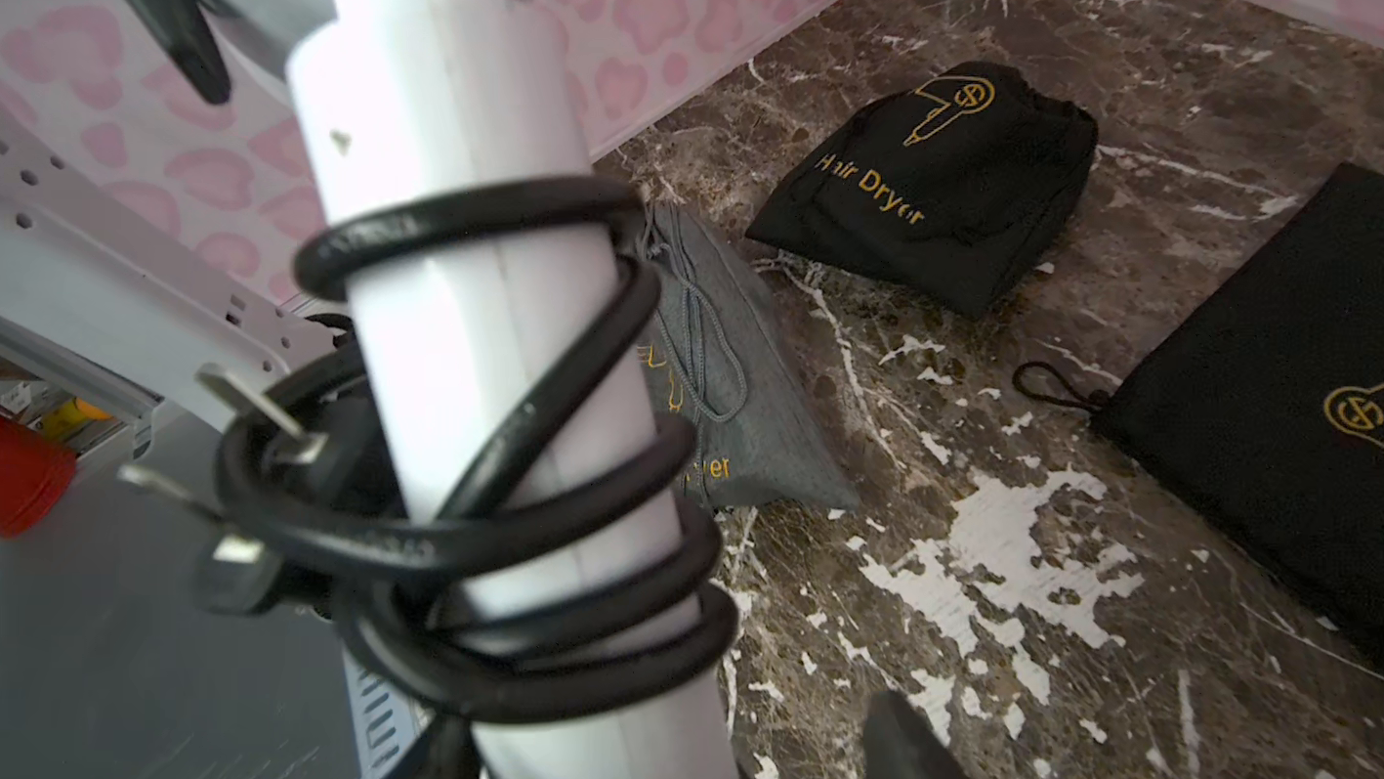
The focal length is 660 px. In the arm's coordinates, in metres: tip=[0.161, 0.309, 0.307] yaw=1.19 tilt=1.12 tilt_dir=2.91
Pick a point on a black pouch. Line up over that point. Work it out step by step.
Black pouch: at (933, 197)
Spot straight below the gripper: (673, 724)
Offset right in the image ≈ 0.108 m
Offset up in the image ≈ 0.323 m
Image right, in the arm's axes = (cos(yaw), sin(yaw)) = (cos(1.19), sin(1.19)) = (0.372, 0.928)
Image up, in the arm's axes = (-sin(yaw), cos(yaw)) = (-0.928, 0.372)
Move = offset right × image right + offset up × image up = 0.108 × (0.372, 0.928) + 0.323 × (-0.928, 0.372) = (-0.260, 0.220) m
New position = tip + move = (0.161, 0.309) + (-0.260, 0.220) = (-0.099, 0.529) m
Length of the move = √((-0.260)² + 0.220²) = 0.341 m
Lined up before moving (within 0.02 m)? 0.341 ≥ 0.02, so no
